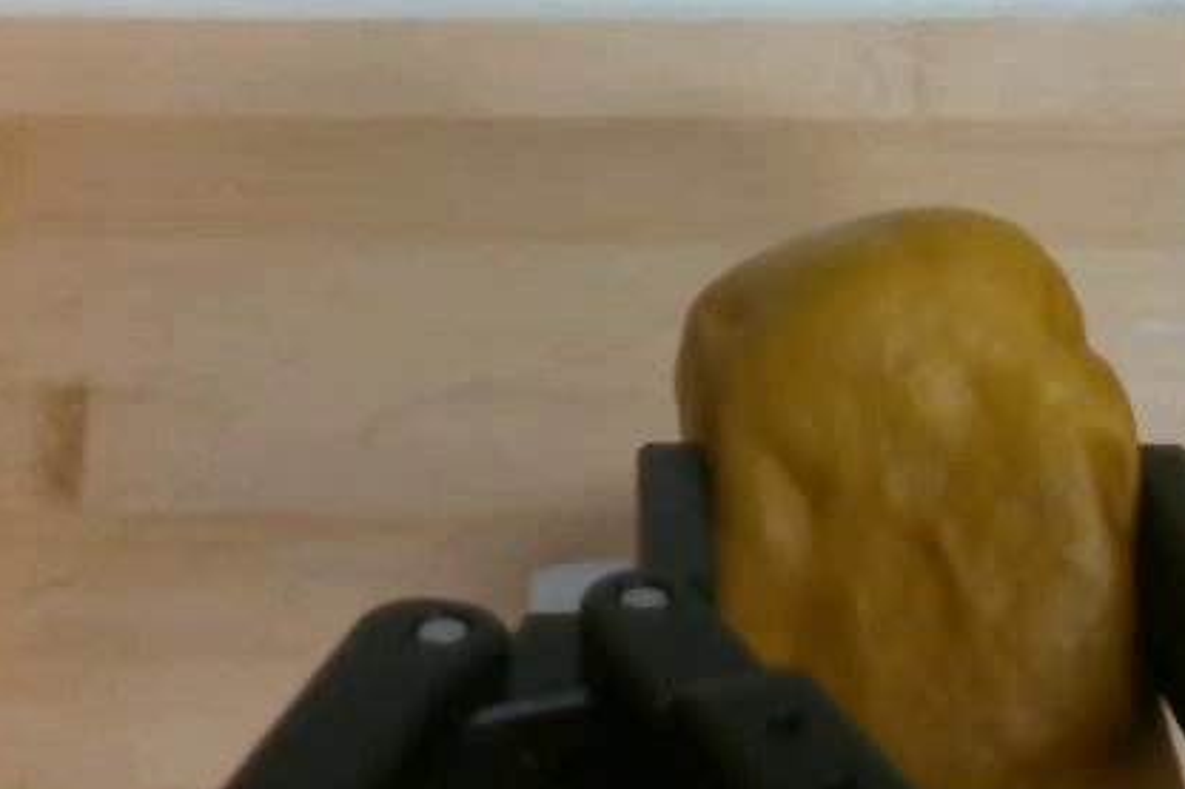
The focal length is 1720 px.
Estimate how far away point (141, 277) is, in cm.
30.4
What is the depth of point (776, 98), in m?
0.31
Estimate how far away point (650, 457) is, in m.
0.17
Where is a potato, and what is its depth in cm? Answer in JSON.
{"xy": [912, 479], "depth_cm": 16.4}
